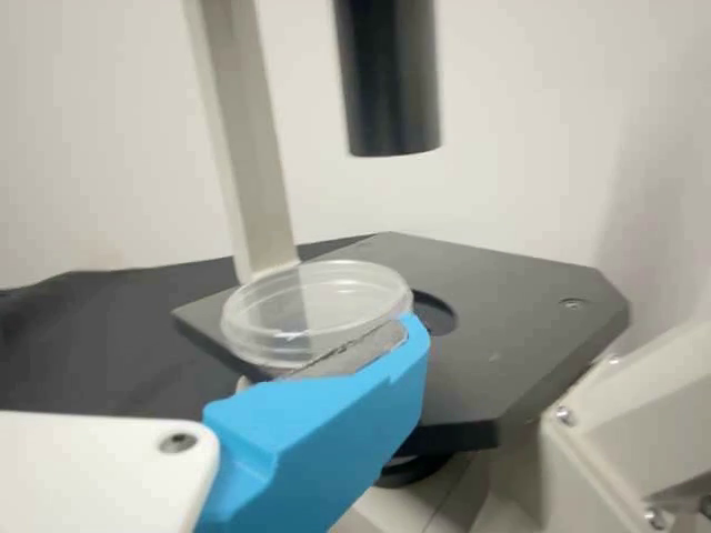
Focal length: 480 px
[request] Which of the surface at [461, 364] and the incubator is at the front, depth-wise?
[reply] I can't find the incubator in this picture.
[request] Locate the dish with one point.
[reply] [316, 307]
